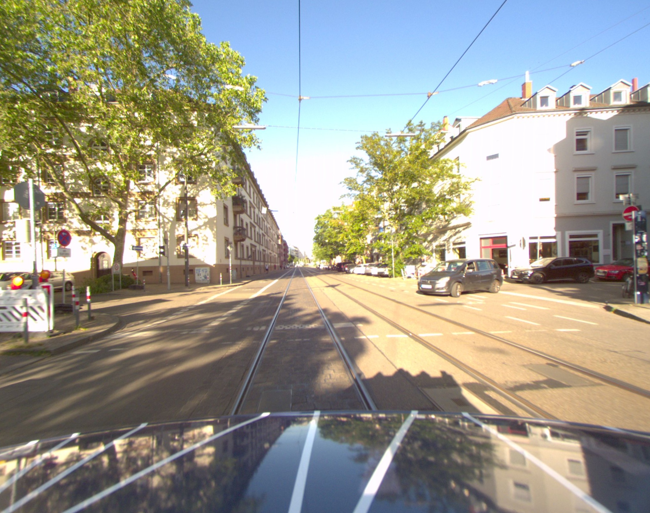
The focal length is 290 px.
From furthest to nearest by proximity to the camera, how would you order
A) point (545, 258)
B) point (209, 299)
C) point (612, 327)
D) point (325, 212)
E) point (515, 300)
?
point (325, 212)
point (545, 258)
point (209, 299)
point (515, 300)
point (612, 327)

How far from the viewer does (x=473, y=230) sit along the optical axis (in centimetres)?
2397

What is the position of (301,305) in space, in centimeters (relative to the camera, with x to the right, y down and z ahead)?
(-100, 202, 1185)

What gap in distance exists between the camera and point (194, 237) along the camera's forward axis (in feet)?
80.2

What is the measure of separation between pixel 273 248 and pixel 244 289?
190ft

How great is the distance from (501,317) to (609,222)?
21.0 metres

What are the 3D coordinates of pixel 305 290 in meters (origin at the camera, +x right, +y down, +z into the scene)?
(-1.31, 2.17, 18.22)

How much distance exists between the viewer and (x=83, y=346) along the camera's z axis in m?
6.14

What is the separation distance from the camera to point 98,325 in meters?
7.99

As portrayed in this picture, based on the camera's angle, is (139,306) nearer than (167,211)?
Yes

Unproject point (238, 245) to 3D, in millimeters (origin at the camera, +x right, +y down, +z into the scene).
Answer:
(-10080, -1224, 32851)

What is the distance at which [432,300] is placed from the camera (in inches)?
466

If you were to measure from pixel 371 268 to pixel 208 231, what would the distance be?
59.7 ft

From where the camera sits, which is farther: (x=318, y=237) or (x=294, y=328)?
(x=318, y=237)

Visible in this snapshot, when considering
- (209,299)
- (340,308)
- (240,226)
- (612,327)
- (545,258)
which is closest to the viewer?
(612,327)

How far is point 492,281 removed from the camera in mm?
13159

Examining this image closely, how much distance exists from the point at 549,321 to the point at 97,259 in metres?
29.9

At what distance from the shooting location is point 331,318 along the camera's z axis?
8833 mm

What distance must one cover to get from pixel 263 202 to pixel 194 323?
176 feet

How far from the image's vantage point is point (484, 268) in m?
13.0

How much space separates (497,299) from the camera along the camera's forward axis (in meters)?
12.2

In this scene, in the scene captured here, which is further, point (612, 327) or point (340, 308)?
point (340, 308)

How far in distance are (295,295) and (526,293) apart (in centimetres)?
1135
